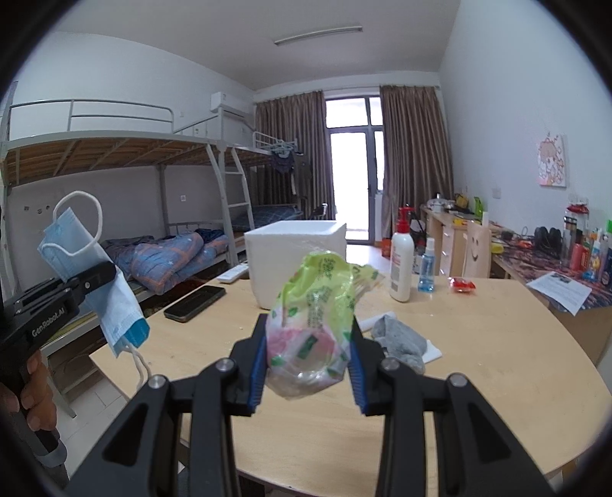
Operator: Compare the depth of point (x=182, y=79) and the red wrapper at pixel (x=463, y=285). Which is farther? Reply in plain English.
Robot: Ranking point (x=182, y=79) and the red wrapper at pixel (x=463, y=285) by depth, the farther comes out as point (x=182, y=79).
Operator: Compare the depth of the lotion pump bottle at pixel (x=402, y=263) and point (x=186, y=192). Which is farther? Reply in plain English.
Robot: Ranking the lotion pump bottle at pixel (x=402, y=263) and point (x=186, y=192) by depth, the farther comes out as point (x=186, y=192).
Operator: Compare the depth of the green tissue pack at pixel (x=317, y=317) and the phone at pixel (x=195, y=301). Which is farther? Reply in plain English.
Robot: Ranking the green tissue pack at pixel (x=317, y=317) and the phone at pixel (x=195, y=301) by depth, the farther comes out as the phone.
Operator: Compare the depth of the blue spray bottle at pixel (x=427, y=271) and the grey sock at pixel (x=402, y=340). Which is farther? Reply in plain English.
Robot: Ranking the blue spray bottle at pixel (x=427, y=271) and the grey sock at pixel (x=402, y=340) by depth, the farther comes out as the blue spray bottle.
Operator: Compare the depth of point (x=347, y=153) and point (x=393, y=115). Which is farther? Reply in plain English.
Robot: Ranking point (x=347, y=153) and point (x=393, y=115) by depth, the farther comes out as point (x=347, y=153).
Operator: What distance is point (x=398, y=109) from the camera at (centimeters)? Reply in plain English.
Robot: Looking through the camera, point (x=398, y=109) is about 286.7cm away.
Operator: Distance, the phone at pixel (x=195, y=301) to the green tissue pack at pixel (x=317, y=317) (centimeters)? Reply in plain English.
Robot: distance from the phone at pixel (x=195, y=301) to the green tissue pack at pixel (x=317, y=317) is roughly 46.2cm
